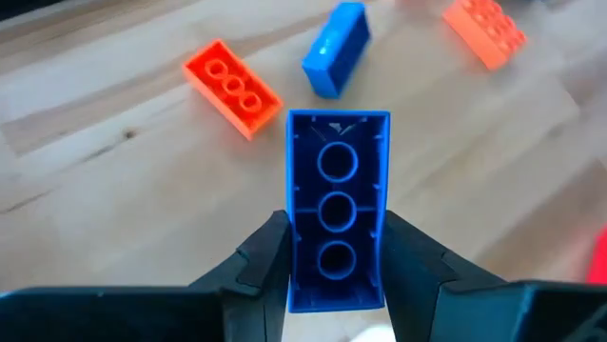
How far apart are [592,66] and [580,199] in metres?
0.139

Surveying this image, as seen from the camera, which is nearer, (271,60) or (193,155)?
(193,155)

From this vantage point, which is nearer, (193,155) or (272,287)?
(272,287)

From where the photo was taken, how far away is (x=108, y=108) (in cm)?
21.2

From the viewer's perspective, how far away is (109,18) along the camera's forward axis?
22.5 cm

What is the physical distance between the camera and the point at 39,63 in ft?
0.689

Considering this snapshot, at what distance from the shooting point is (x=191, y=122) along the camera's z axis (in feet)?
0.719

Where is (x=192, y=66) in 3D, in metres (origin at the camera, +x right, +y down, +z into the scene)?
(-0.074, -0.070, 0.207)

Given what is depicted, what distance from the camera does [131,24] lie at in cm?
22.6

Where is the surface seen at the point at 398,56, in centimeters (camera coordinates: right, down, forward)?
(8.0, -9.6, 26.0)

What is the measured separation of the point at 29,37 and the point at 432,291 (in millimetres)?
286

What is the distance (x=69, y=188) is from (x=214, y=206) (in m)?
0.092

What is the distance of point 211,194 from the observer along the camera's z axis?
0.693 ft

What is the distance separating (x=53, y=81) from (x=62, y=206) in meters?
0.086

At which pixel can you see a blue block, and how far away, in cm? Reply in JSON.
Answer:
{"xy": [336, 207], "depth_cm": 10.5}

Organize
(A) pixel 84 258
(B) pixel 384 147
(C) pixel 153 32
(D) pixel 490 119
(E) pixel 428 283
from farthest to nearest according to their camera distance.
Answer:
1. (D) pixel 490 119
2. (C) pixel 153 32
3. (A) pixel 84 258
4. (B) pixel 384 147
5. (E) pixel 428 283

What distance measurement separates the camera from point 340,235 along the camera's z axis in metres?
0.103

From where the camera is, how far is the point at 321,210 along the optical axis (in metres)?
0.100
